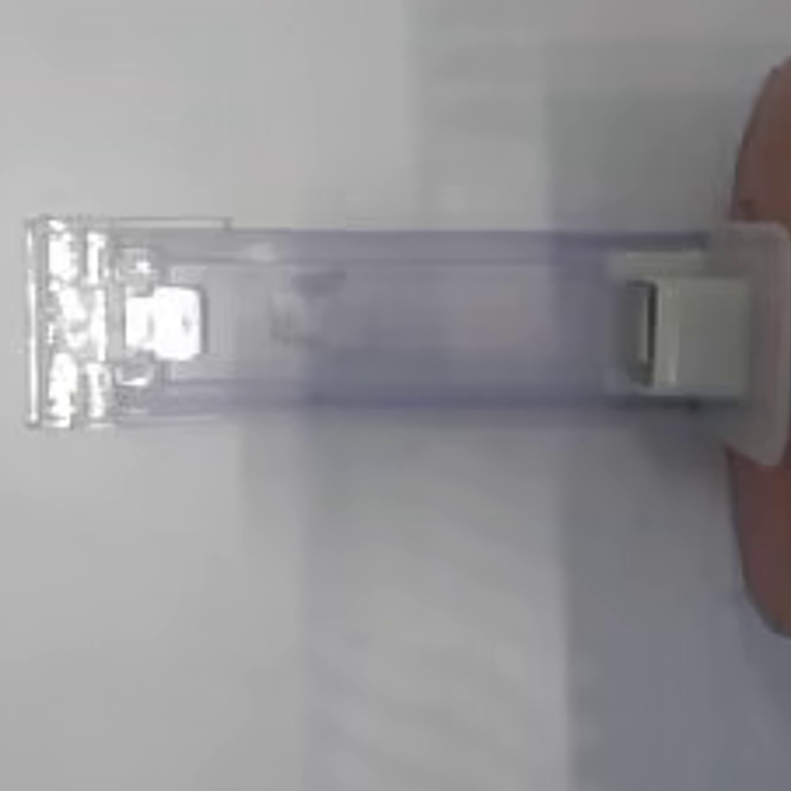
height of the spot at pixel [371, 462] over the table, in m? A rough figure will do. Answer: 0.00 m
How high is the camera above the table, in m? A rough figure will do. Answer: 0.32 m
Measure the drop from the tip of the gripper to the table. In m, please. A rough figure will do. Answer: 0.20 m
